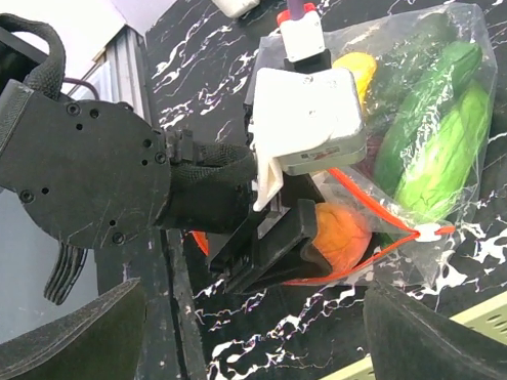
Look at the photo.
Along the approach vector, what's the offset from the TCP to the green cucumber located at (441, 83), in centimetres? 19.0
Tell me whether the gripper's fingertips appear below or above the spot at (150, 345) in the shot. above
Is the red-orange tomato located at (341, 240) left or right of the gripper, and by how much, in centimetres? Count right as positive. +6.5
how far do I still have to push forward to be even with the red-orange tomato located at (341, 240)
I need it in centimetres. 12.6
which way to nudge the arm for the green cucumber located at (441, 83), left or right right
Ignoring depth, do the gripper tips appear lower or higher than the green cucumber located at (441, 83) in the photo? lower
